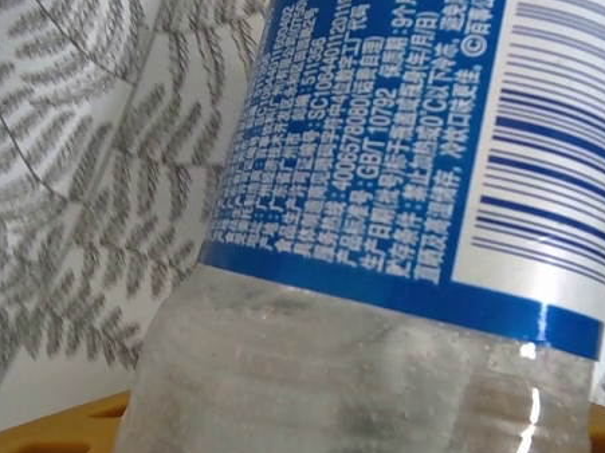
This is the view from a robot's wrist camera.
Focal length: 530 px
What is the true 3D distance from the spot at 75,3 to the bottle at 427,225?
8.6 cm.
At what distance from the camera does the spot at 252,239 appear?
6.0 cm.
Depth estimate for the bottle at 427,225, please.
5.3 cm.
